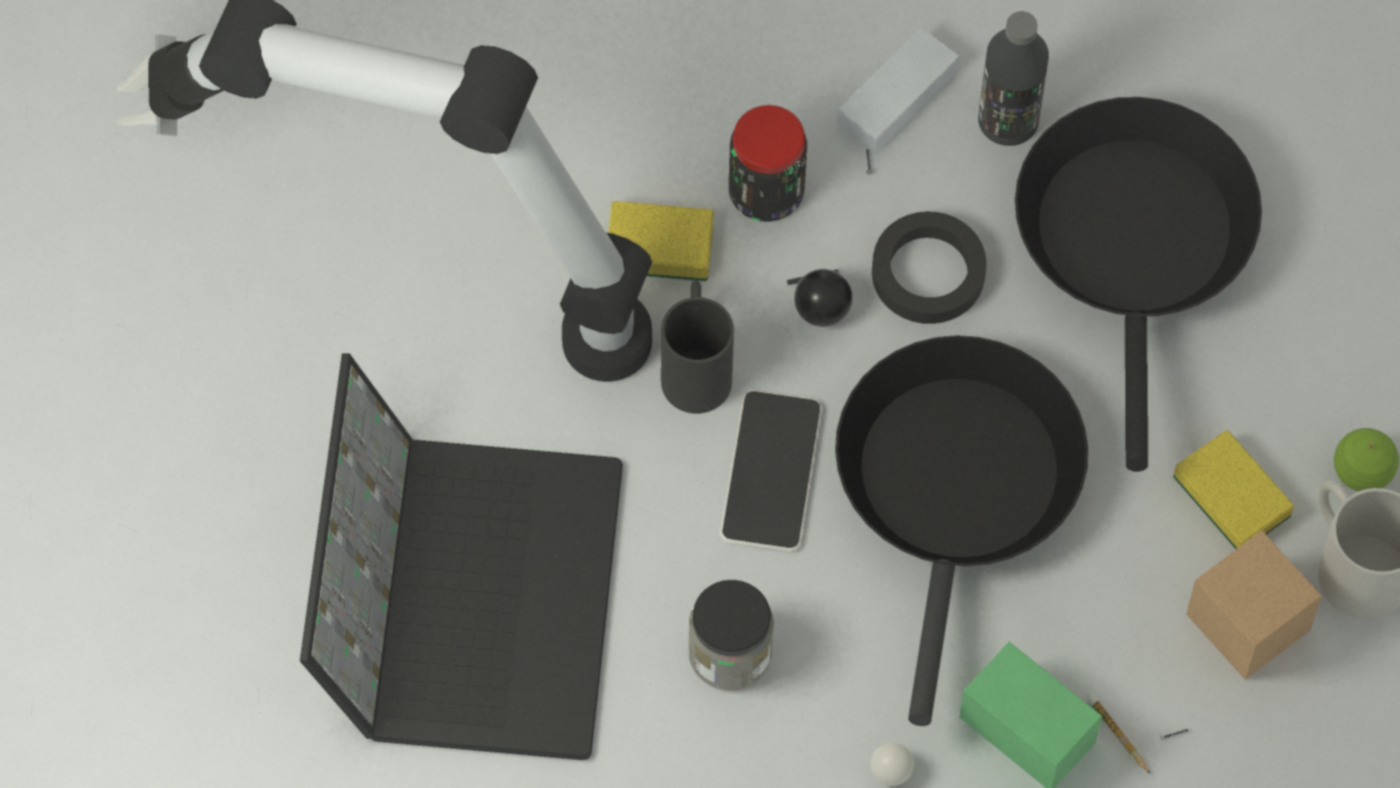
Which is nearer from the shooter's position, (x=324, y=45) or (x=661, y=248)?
(x=324, y=45)

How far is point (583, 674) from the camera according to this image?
4.477 meters

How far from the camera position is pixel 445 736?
445.0 cm

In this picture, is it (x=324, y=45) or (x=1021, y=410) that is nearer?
(x=324, y=45)

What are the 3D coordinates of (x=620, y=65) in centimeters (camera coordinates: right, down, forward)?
(-7.9, -32.6, 476.4)

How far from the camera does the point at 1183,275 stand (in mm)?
4667

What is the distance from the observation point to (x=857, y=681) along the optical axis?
14.730 ft

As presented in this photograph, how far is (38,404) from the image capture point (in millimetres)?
4602

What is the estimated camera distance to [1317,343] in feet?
15.231

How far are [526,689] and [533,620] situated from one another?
0.070 metres

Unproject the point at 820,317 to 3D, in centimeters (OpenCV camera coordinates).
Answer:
(11.5, -7.3, 460.5)

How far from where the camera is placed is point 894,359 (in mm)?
4586

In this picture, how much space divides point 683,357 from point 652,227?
19.9 cm

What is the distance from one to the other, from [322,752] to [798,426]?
553 mm

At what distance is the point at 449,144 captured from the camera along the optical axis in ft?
15.501

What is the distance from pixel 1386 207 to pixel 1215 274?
0.618ft

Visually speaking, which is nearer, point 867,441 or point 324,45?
point 324,45
